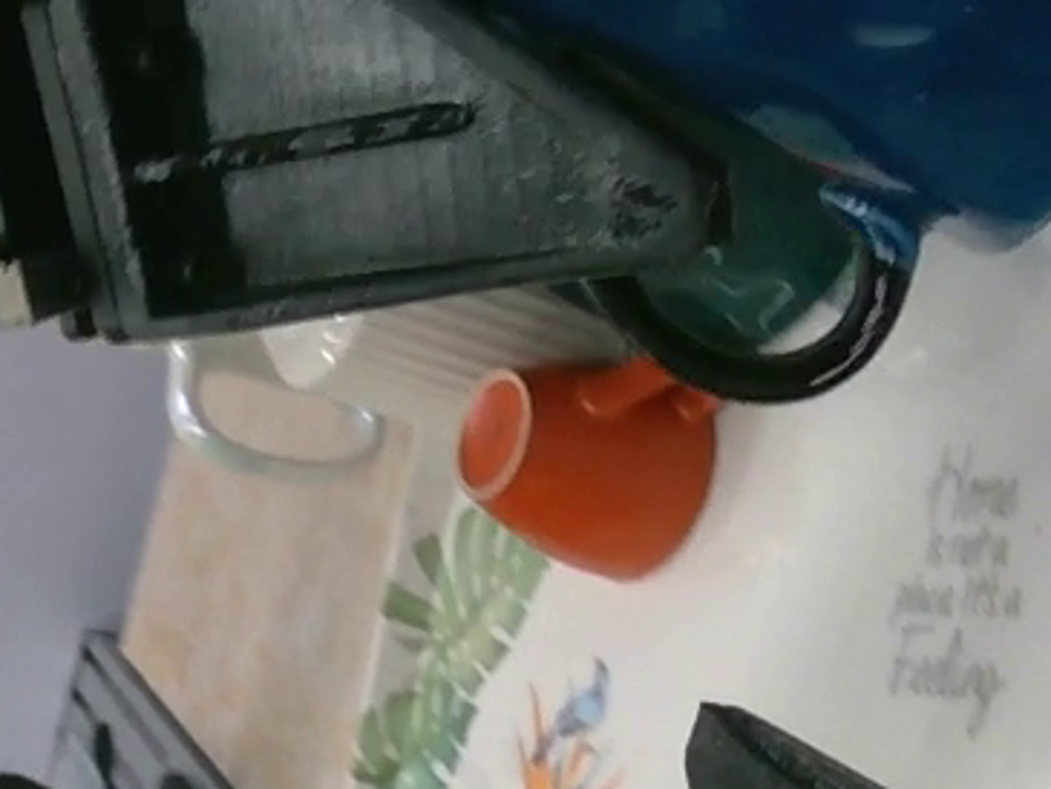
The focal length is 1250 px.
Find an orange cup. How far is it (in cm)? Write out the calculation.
Location: (585, 439)
Edges: (468, 415), (705, 494)
Apparent size = √((705 - 468)² + (494 - 415)²) = 250 px
True size ≈ 7.1 cm
Depth = focal length × true size / apparent size = 1250 × 7.1 / 250 = 35.5 cm
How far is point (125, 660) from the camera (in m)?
0.792
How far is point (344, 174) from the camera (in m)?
0.175
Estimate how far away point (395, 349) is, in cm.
36.9
